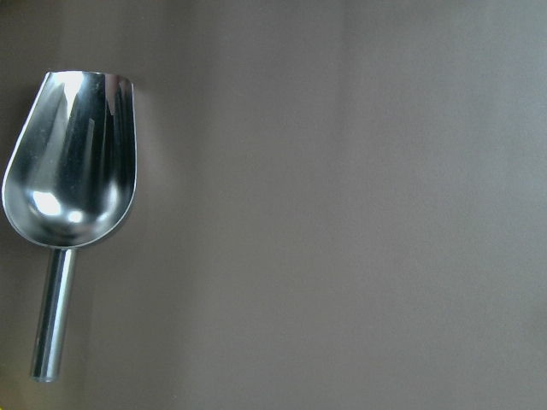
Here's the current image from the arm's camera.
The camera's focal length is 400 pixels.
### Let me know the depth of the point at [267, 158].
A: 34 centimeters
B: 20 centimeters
A

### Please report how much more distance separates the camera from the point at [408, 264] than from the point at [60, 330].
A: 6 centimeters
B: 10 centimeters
A

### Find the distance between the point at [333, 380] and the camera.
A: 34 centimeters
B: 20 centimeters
A

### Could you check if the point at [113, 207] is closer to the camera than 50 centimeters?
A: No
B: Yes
B

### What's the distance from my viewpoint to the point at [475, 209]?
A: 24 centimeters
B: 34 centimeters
B

